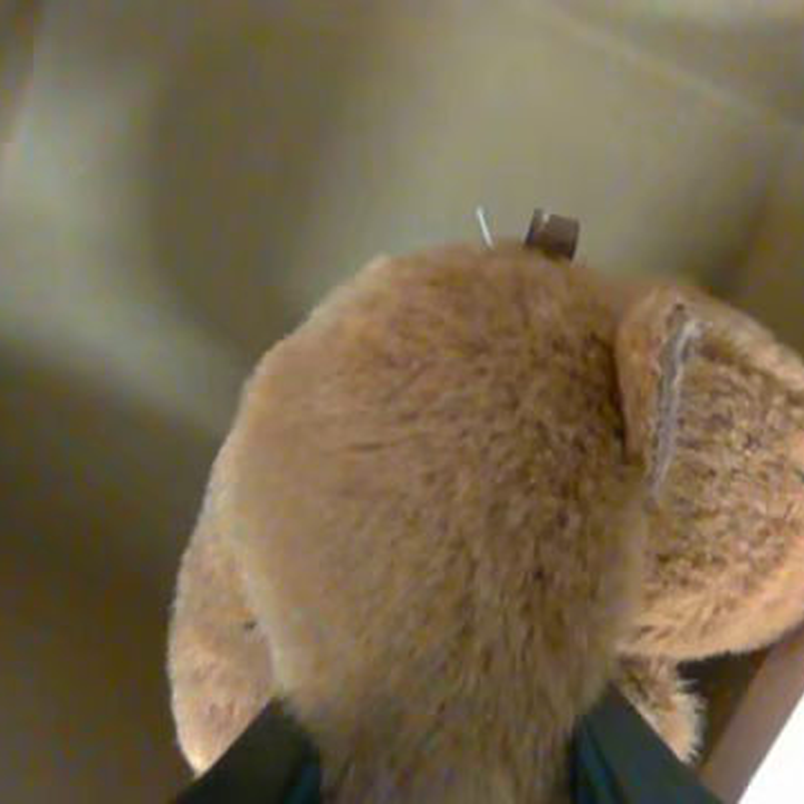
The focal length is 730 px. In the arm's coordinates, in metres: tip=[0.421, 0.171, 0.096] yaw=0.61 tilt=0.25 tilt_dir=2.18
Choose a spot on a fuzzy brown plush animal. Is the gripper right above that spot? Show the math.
Fuzzy brown plush animal: at (534, 503)
Spot straight below the gripper: (457, 460)
Error right in the picture ~ 0.009 m
Error up in the picture ~ 0.027 m (as if seen from straight overhead; perspective puts the point's pixel below the landing spot)
Picture right, in the arm's axes = (cos(yaw), sin(yaw)) = (cos(0.61), sin(0.61)) = (0.820, 0.573)
Picture up, in the arm's axes = (-sin(yaw), cos(yaw)) = (-0.573, 0.820)
Move = error right * picture right + error up * picture up = 0.009 * (0.820, 0.573) + 0.027 * (-0.573, 0.820) = (-0.008, 0.027) m
Goal = tip + move = (0.421, 0.171) + (-0.008, 0.027) = (0.413, 0.198) m
Distance to move = sqrt((-0.008)**2 + 0.027**2) = 0.028 m
Lined up (within 0.02 m)? 0.028 >= 0.02, so no
